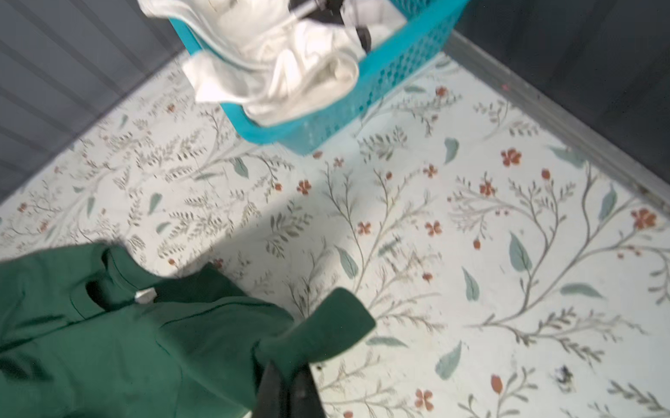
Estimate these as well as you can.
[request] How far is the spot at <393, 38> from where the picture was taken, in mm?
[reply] About 230 mm.
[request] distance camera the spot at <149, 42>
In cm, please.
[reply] About 42.6 cm.
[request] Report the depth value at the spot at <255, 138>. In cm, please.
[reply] About 22.7 cm.
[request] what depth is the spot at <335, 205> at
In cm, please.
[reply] About 30.9 cm.
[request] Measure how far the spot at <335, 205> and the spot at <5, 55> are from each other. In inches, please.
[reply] About 19.1 in.
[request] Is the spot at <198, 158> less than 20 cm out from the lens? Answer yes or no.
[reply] No.
